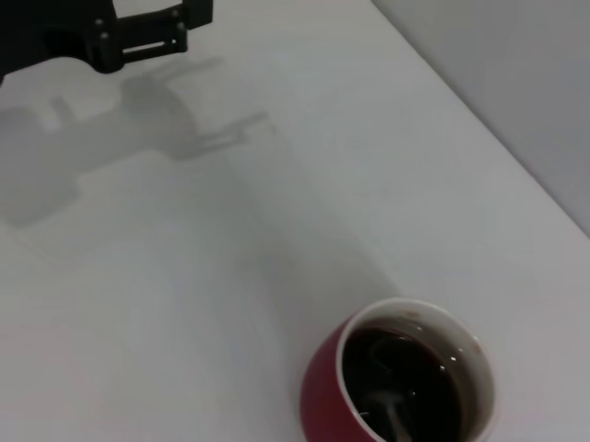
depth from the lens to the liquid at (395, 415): ~31.6 cm
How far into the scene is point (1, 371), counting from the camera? ~31.1 cm
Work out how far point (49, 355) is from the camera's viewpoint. ~31.9 cm
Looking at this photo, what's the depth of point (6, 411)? ~30.0 cm
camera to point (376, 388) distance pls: ~32.3 cm
